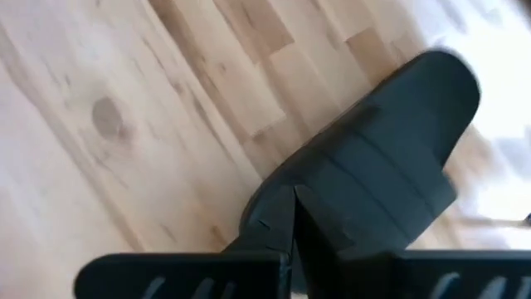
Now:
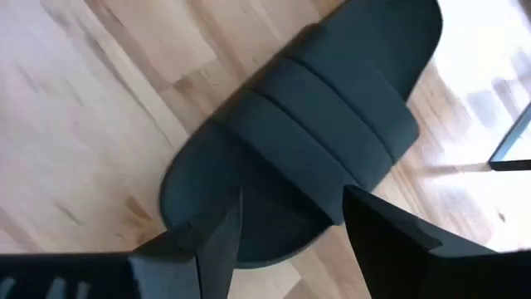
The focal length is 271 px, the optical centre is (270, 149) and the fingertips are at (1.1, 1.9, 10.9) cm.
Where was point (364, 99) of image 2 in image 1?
[412, 164]
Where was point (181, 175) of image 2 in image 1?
[259, 210]
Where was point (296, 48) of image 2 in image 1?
[355, 123]
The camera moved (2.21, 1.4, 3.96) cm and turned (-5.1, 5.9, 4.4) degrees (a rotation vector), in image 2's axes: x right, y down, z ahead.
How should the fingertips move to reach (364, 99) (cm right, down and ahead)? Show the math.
Same point in image 1: (412, 164)
Lens distortion: small
Without the rotation = (412, 164) rotated by (5.1, -5.9, -4.4) degrees = (378, 130)
Shift in y = 130 - 99 = 31 px
Pixels from centre = 130 - 149 = -19 px
Depth = (focal length * move down - pixels from centre * move ahead) / shift = (271 * 1.4 - (-19) * 3.96) / 31 = (379.4 - (-75.24)) / 31 = 454.64 / 31 = 14.7 cm
Right of the camera = (x - centre x) * depth / focal length = (364 - 270) * 14.7 / 271 = 5.1 cm
Down from the camera = (y - centre y) * depth / focal length = (99 - 149) * 14.7 / 271 = -2.7 cm
From the fingertips = (right, down, depth) - fingertips = (5.1, -2.7, 14.7) - (1.1, 1.9, 10.9) = (4.0, -4.6, 3.8) cm
Would the fingertips close on that exact spot? no
